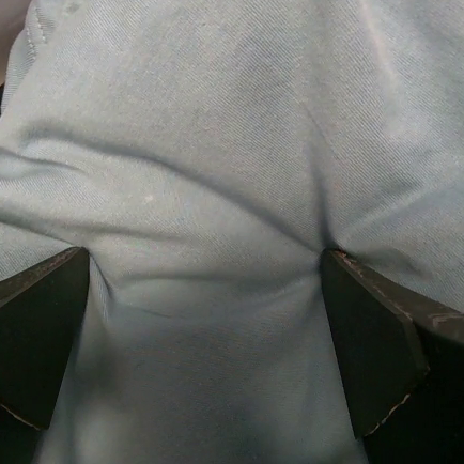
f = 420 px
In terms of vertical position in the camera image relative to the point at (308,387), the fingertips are further up.
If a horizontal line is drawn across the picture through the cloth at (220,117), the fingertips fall below it.
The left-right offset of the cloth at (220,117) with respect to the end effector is 0.2 in to the right.
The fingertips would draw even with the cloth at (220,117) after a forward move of 0.9 in.
